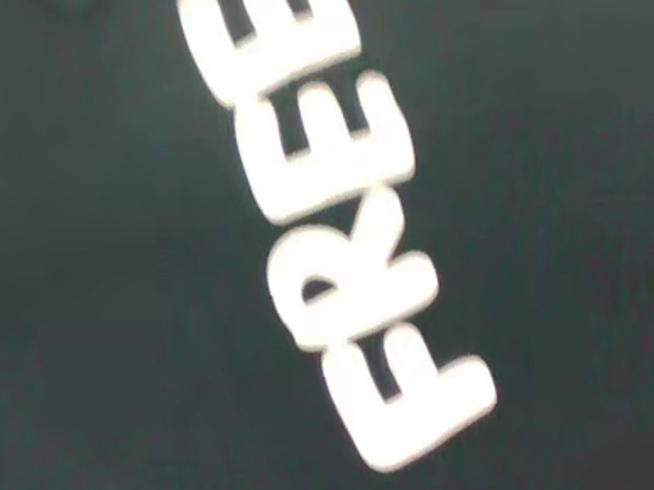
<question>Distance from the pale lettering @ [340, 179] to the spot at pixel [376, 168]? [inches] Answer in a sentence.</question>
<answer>Between the spot at pixel [376, 168] and the pale lettering @ [340, 179], the distance is 0.5 inches.</answer>
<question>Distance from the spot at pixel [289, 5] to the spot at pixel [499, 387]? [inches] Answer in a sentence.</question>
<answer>Between the spot at pixel [499, 387] and the spot at pixel [289, 5], the distance is 5.4 inches.</answer>
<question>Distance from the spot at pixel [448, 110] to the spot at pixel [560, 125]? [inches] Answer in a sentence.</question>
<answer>Between the spot at pixel [560, 125] and the spot at pixel [448, 110], the distance is 1.5 inches.</answer>
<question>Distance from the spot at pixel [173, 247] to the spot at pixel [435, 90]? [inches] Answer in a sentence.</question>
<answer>Between the spot at pixel [435, 90] and the spot at pixel [173, 247], the distance is 3.9 inches.</answer>
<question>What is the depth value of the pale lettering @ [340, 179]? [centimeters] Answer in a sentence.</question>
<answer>The range from the camera to the pale lettering @ [340, 179] is 32.1 centimeters.</answer>
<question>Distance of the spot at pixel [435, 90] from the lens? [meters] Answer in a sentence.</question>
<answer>Looking through the camera, the spot at pixel [435, 90] is about 0.333 meters away.</answer>
